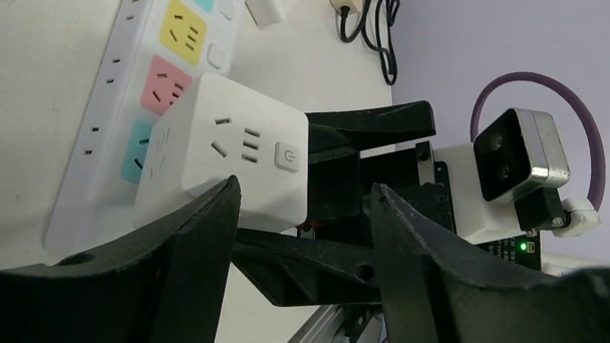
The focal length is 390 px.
Could you check whether the white power strip near x=171, y=10 is right or left of the gripper in this image?
left

From the camera's viewpoint, is the cube near x=226, y=155 to the left of the gripper? Reply YES or NO.
YES

Starting from the white power strip near x=171, y=10, which way in the image do you go to reach the cube near x=226, y=155: up or down?
down

The white power strip near x=171, y=10 is fixed. To meet it, should the cube near x=226, y=155 go farther from the camera or closer to the camera? Reply with one of those two words.
farther

